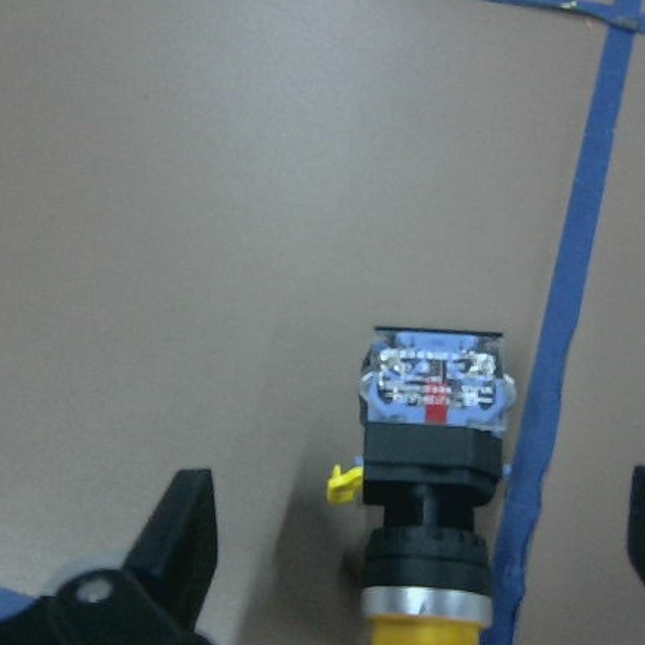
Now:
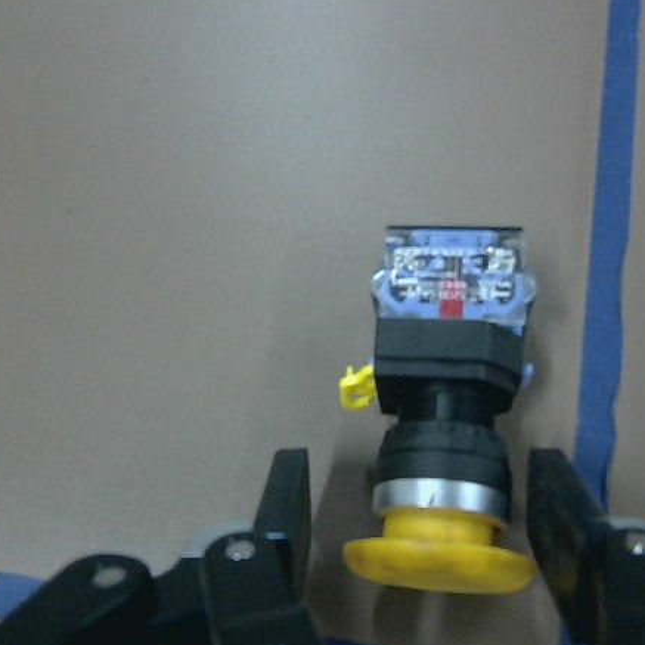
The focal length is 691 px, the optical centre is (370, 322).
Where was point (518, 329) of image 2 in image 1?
[498, 433]
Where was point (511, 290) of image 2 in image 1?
[492, 395]
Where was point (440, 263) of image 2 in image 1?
[425, 366]
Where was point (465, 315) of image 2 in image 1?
[450, 420]
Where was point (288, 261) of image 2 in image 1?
[278, 323]
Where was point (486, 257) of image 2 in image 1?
[468, 361]
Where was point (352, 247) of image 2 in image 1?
[341, 316]
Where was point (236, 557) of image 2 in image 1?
on the gripper
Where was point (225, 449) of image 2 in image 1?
hidden
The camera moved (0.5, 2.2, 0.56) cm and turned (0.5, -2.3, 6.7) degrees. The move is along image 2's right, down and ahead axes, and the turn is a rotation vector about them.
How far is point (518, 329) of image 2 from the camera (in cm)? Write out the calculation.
In image 1: (498, 433)
Lens distortion: small
Corrected for the turn = (498, 433) rotated by (-0.5, 2.3, -6.7) degrees = (540, 423)
Parallax in y = 423 - 329 = 94 px
Pixels from centre = 423 - 322 = 101 px
Depth = (focal length × move down - pixels from centre × move ahead) / parallax = (691 × 2.2 - 101 × 0.56) / 94 = (1520.2 - 56.56) / 94 = 1463.64 / 94 = 15.6 cm
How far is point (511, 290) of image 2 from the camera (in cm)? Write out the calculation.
In image 1: (492, 395)
Lens distortion: small
Corrected for the turn = (492, 395) rotated by (-0.5, 2.3, -6.7) degrees = (529, 385)
Parallax in y = 385 - 290 = 95 px
Pixels from centre = 385 - 322 = 63 px
Depth = (focal length × move down - pixels from centre × move ahead) / parallax = (691 × 2.2 - 63 × 0.56) / 95 = (1520.2 - 35.28) / 95 = 1484.92 / 95 = 15.6 cm
